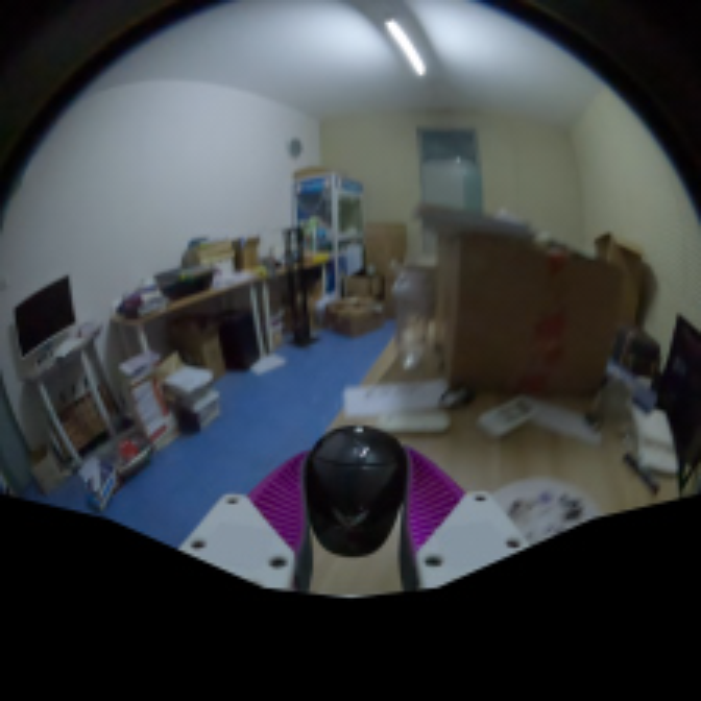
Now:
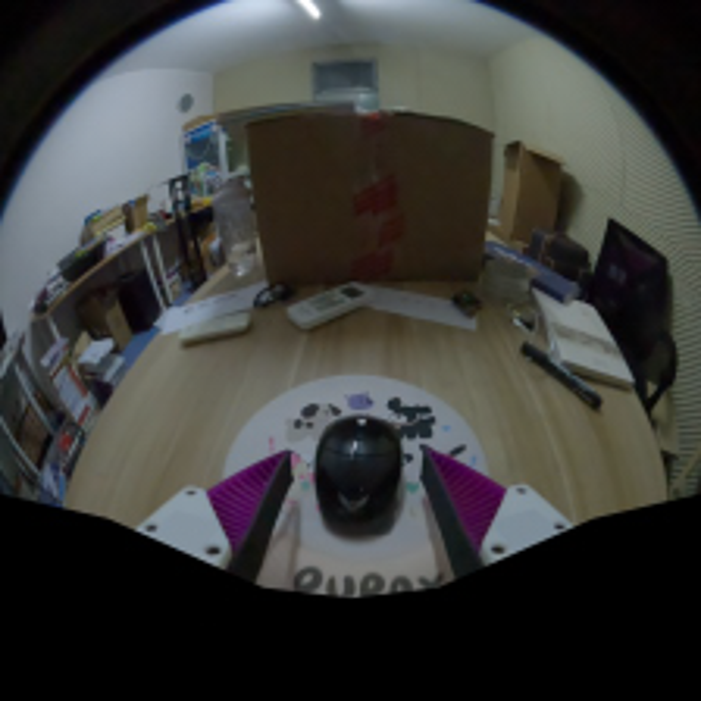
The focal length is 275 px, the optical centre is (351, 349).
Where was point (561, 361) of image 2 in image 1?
[644, 464]
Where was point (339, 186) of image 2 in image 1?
[527, 313]
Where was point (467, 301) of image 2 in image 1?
[594, 419]
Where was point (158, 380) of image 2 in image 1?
hidden
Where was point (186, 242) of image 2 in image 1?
[294, 295]
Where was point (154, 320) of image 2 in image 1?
[252, 365]
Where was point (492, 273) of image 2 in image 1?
[609, 393]
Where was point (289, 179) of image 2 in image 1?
[491, 299]
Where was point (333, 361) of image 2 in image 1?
[522, 466]
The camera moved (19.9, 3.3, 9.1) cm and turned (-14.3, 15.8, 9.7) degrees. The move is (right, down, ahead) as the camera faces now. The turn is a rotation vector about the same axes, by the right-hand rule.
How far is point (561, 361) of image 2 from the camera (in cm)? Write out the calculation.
In image 1: (644, 464)
Lens distortion: too large to triangulate
Estimated depth ≈ 28.8 cm
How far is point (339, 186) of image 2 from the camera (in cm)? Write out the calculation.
In image 1: (527, 313)
Lens distortion: too large to triangulate
Estimated depth ≈ 38.0 cm
